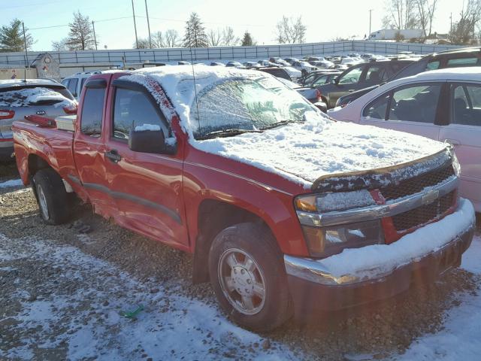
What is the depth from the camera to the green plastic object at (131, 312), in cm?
331.2
